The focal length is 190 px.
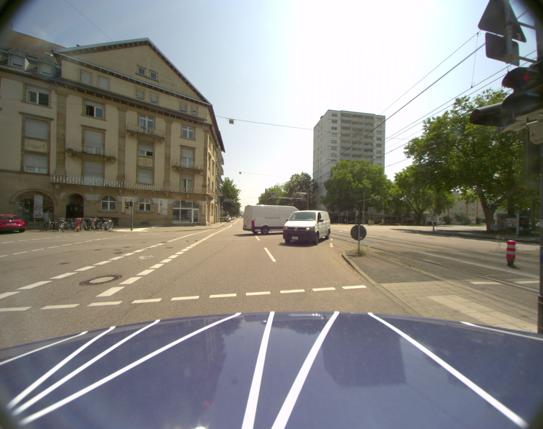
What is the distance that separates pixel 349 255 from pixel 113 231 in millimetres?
21779

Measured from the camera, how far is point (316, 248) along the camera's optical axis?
33.9 feet

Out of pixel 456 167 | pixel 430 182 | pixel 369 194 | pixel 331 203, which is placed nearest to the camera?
pixel 456 167

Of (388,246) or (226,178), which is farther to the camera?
(226,178)

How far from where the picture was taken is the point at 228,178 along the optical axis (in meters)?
60.7

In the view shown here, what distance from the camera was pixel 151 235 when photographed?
54.3ft

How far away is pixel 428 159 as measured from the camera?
27.3 m

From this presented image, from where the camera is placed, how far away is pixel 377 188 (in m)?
52.1

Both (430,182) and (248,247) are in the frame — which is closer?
(248,247)

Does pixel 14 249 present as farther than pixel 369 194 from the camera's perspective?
No

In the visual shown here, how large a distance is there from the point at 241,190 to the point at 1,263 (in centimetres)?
5628

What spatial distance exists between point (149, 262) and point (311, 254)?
643 cm

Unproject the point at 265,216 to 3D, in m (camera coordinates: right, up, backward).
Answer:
(-0.60, 0.03, -16.12)

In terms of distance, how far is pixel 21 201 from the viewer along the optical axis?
1986 cm

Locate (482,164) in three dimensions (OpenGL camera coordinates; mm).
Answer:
(24002, 5968, -21771)

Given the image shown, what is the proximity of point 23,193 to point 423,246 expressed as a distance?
35.4 metres

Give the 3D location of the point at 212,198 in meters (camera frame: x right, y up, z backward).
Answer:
(-9.90, 3.03, -31.48)

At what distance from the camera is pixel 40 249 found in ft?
31.4

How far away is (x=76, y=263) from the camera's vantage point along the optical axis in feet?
22.7

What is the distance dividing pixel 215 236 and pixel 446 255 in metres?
14.2

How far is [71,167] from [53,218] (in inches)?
232

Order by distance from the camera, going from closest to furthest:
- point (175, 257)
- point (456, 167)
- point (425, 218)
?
point (175, 257) < point (456, 167) < point (425, 218)

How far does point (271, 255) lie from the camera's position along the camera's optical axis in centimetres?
844
